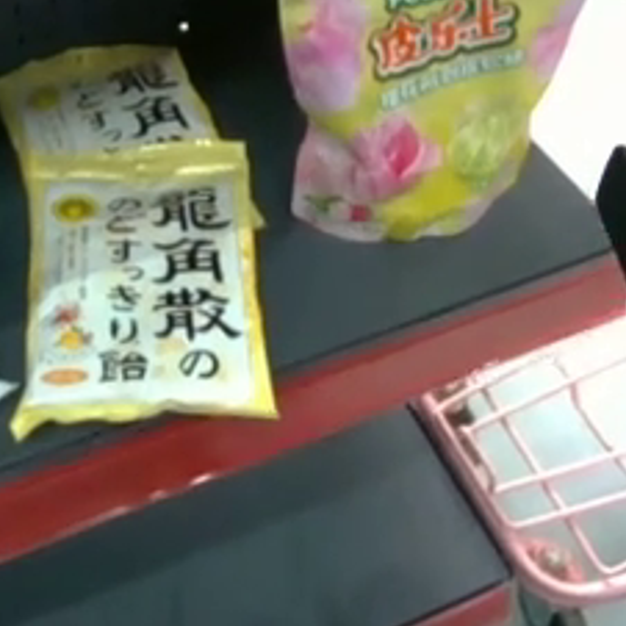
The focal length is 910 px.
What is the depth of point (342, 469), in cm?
87.9
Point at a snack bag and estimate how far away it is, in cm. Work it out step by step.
Location: (148, 347)
Opposite edges: (31, 297), (252, 277)
Size in the image = √((252 − 31)² + (297 − 277)²) = 222 px
Actual size ≈ 12.0 cm
Distance = focal length × actual size / size in the image = 910 × 12.0 / 222 = 49.2 cm
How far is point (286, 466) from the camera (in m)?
0.880
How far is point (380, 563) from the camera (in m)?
0.826
